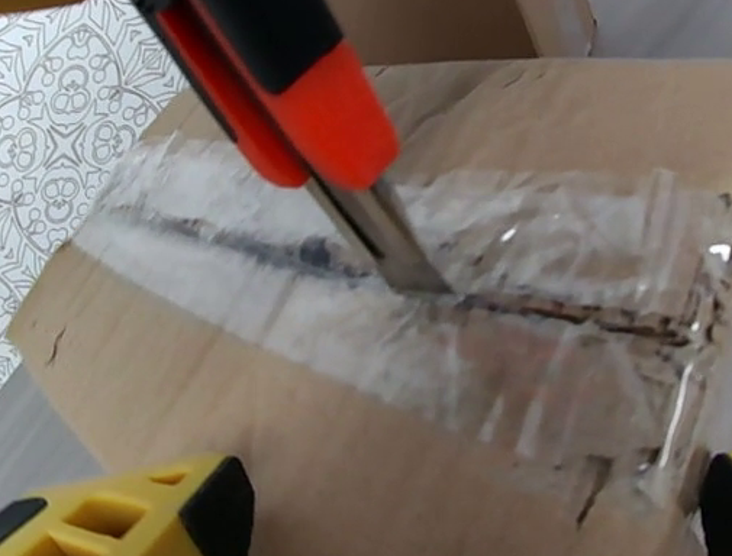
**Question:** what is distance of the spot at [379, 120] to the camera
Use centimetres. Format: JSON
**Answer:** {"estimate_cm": 8.2}

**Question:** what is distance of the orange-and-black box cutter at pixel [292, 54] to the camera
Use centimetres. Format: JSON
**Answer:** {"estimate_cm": 7.1}

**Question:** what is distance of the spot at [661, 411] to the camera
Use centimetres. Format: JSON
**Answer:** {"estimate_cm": 8.1}

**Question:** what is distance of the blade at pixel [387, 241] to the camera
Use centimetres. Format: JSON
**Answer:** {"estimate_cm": 10.2}

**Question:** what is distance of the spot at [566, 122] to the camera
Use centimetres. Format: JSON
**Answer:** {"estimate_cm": 12.3}

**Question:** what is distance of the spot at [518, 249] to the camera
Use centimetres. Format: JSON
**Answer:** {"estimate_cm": 10.9}

